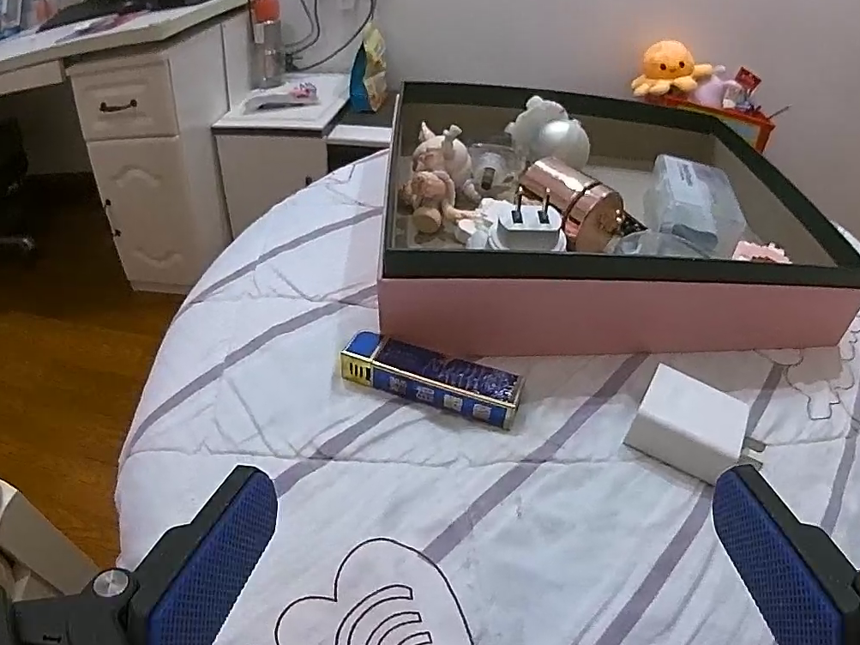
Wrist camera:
Express, in the camera's frame, the shift needed to bring the storage box near (457, 300) to the location of the blue foil box near (471, 389): left/right, up/down, forward/back. (Unit: cm) Roughly is fine. Right by 1 centimetre, down by 4 centimetres, back by 1 centimetre
At a 5 centimetres opening, is the blue foil box near (471, 389) too wide for the gripper fingers? (yes/no) No
